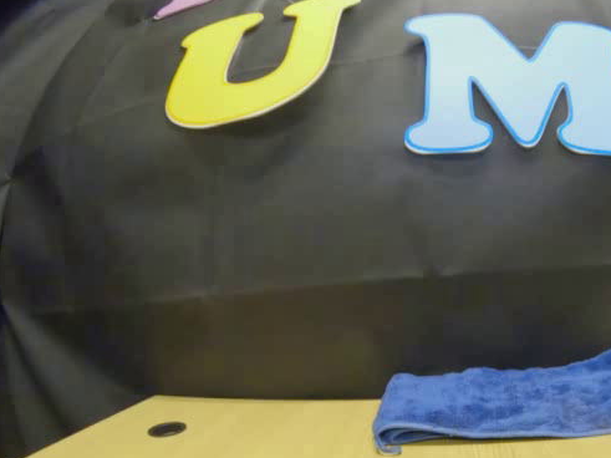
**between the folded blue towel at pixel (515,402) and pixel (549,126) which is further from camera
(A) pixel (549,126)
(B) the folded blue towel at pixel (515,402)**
A

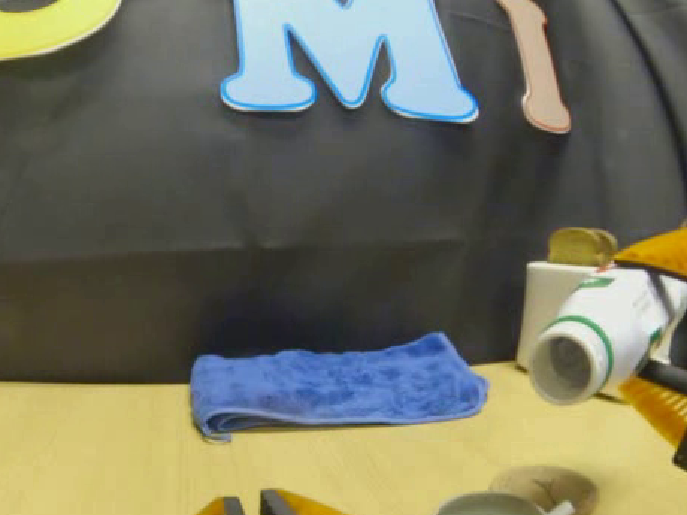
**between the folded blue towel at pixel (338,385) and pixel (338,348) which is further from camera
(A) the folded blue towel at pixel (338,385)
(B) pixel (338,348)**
B

